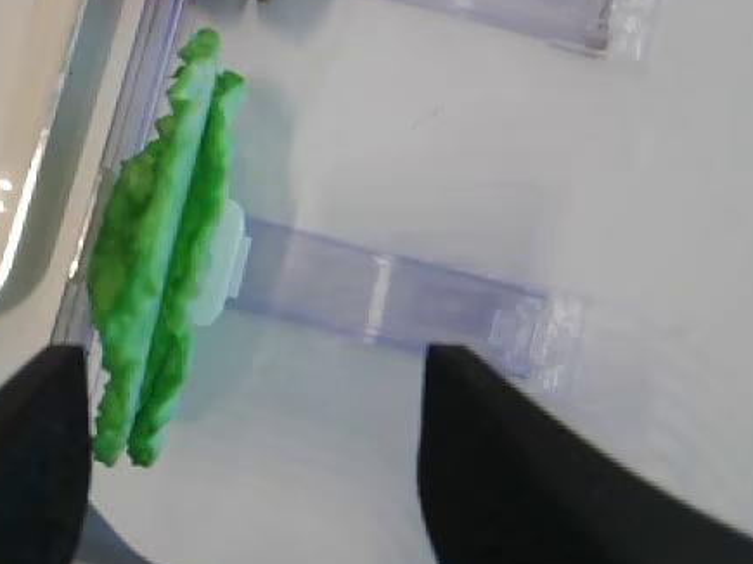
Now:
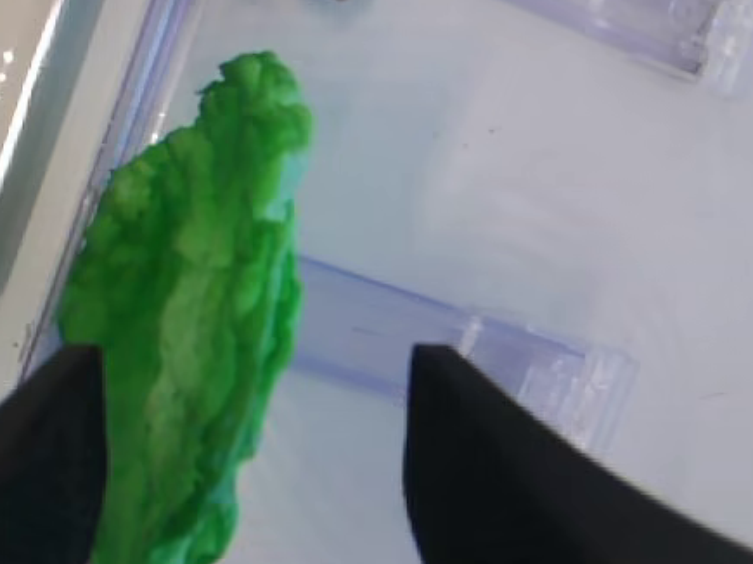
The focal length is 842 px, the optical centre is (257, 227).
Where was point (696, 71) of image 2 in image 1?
[604, 47]
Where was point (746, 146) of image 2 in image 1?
[662, 106]
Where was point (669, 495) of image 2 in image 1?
[648, 426]
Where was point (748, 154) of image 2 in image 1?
[665, 113]
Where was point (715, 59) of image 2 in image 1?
[619, 36]
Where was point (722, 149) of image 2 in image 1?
[640, 110]
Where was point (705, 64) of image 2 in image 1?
[611, 41]
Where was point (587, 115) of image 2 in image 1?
[514, 92]
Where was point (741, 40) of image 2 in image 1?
[640, 19]
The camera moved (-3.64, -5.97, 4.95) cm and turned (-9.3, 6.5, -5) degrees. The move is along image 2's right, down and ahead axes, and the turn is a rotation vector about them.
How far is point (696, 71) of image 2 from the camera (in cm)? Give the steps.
Match in image 1: (604, 47)
Lens distortion: small
Without the rotation = (604, 47) rotated by (9.3, -6.5, 5) degrees = (530, -64)
Disparity in x = 530 − 696 = -166 px
Pixels from centre = 530 − 257 = 273 px
Depth = (focal length × move right − pixels from centre × move ahead) / disparity = (842 × (-3.64) − 273 × 4.95) / (-166) = (-3064.88 − 1351.35) / (-166) = -4416.23 / (-166) = 26.6 cm
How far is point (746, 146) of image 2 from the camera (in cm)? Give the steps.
Match in image 1: (662, 106)
Lens distortion: small
Without the rotation = (662, 106) rotated by (9.3, -6.5, 5) degrees = (576, 3)
Disparity in x = 576 − 746 = -170 px
Pixels from centre = 576 − 257 = 319 px
Depth = (focal length × move right − pixels from centre × move ahead) / disparity = (842 × (-3.64) − 319 × 4.95) / (-170) = (-3064.88 − 1579.05) / (-170) = -4643.93 / (-170) = 27.3 cm
